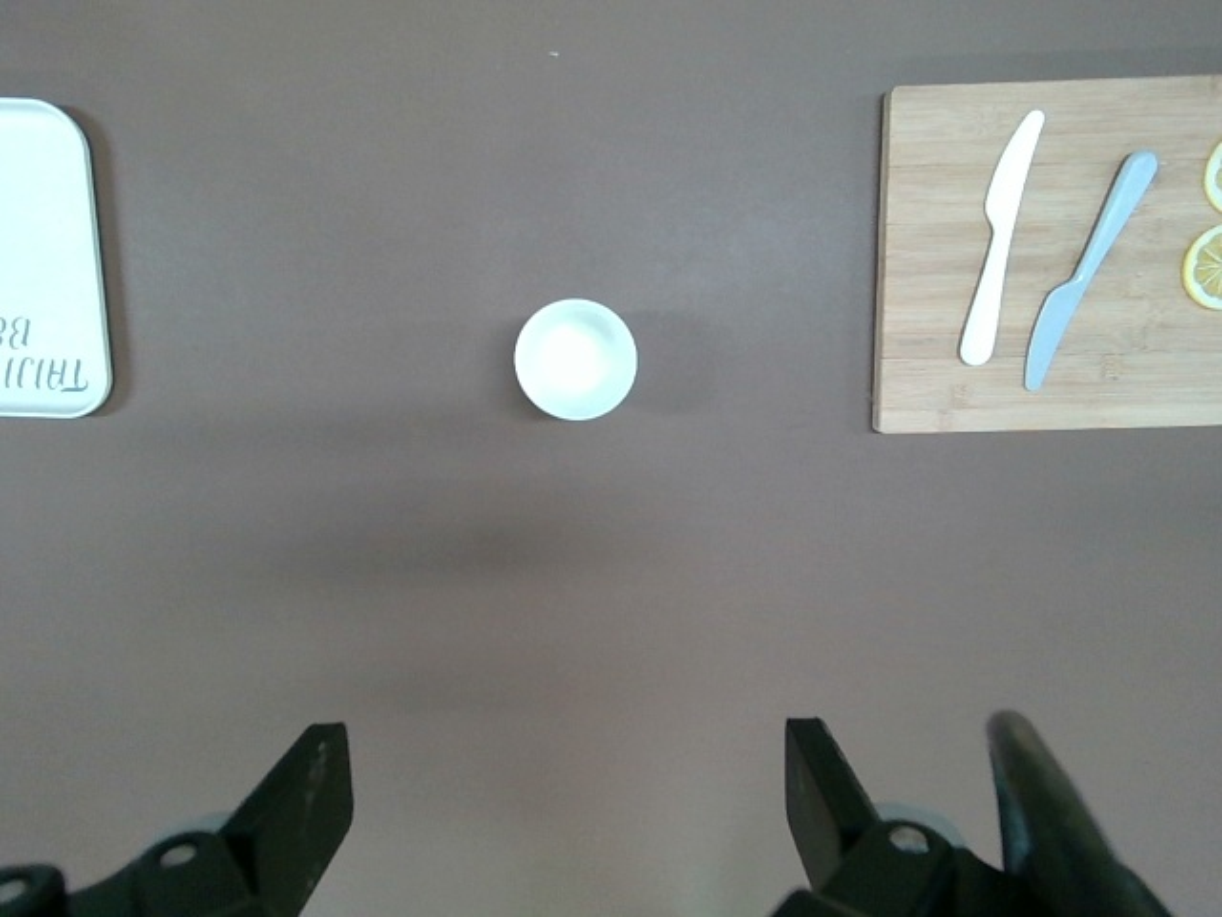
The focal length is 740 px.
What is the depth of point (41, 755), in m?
0.606
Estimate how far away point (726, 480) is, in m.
0.561
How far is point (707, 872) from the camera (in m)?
0.623
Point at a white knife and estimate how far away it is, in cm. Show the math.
Location: (1003, 199)
Edges: (970, 363), (1024, 117)
Size in the image = √((1024 − 970)² + (363 − 117)²) = 252 px
Actual size ≈ 16.9 cm
Depth = focal length × actual size / size in the image = 740 × 16.9 / 252 = 49.6 cm
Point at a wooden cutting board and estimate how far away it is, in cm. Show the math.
Location: (1138, 358)
Edges: (1048, 83), (1048, 428)
Size in the image = 428 − 83 = 345 px
Actual size ≈ 23.7 cm
Depth = focal length × actual size / size in the image = 740 × 23.7 / 345 = 50.8 cm
